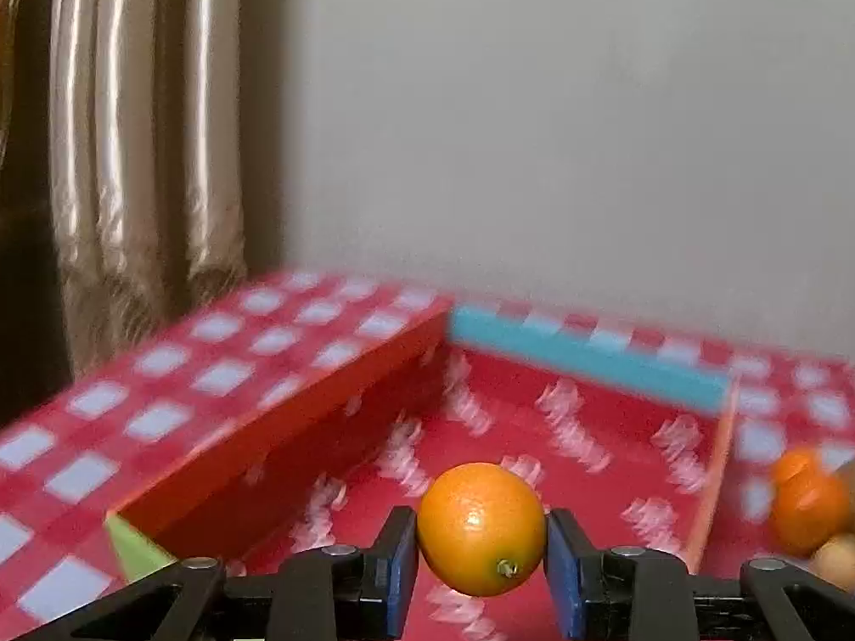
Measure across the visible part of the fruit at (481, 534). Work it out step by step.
Physical span ≈ 3.0 cm
Edge pixels: (481, 463), (481, 596)
Apparent span = 596 - 463 = 133 px
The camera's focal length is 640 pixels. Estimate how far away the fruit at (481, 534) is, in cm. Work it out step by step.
Depth = focal length × physical span / apparent span = 640 × 3.0 / 133 = 14.4 cm
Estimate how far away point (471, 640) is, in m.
0.218
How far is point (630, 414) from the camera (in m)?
0.335
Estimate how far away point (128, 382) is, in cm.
36.6
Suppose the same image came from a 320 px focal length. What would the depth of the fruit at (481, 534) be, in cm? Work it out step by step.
Depth = focal length × physical span / apparent span = 320 × 3.0 / 133 = 7.2 cm
